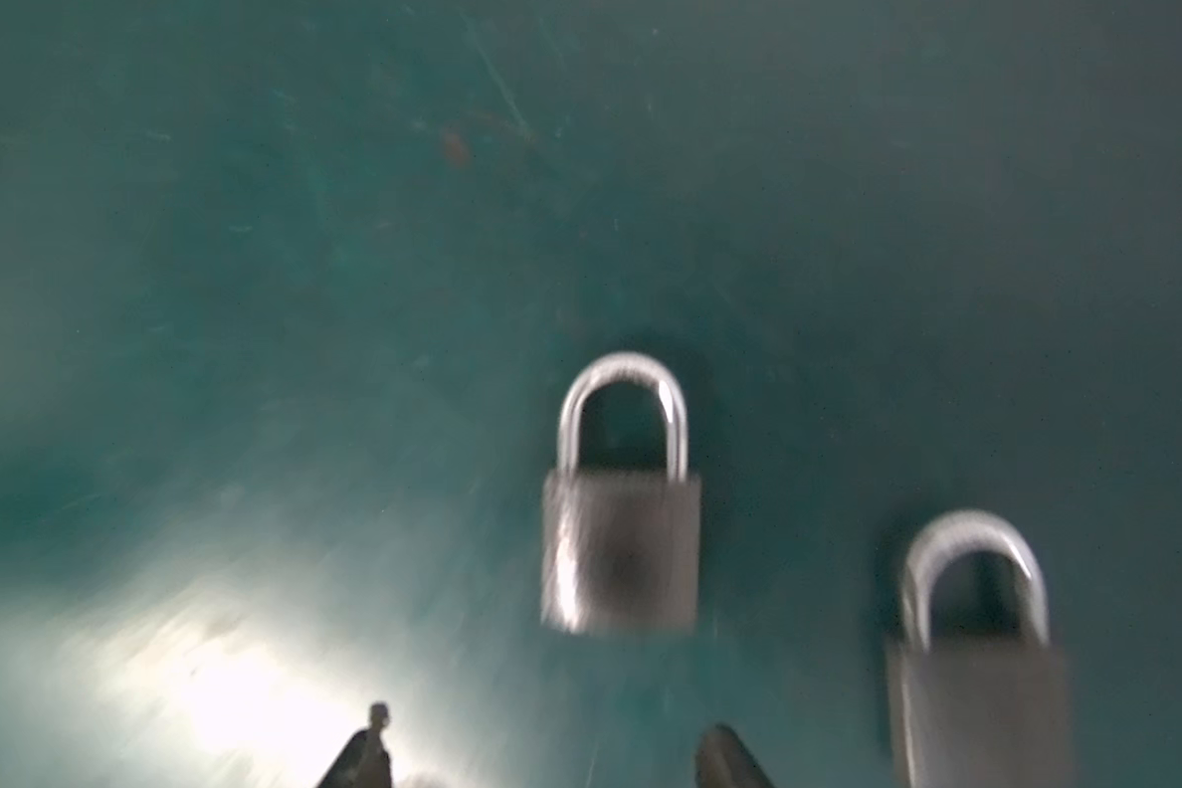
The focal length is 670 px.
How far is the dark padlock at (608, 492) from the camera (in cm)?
13.5
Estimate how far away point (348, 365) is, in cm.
14.9
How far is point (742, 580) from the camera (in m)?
0.145
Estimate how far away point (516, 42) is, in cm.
14.4
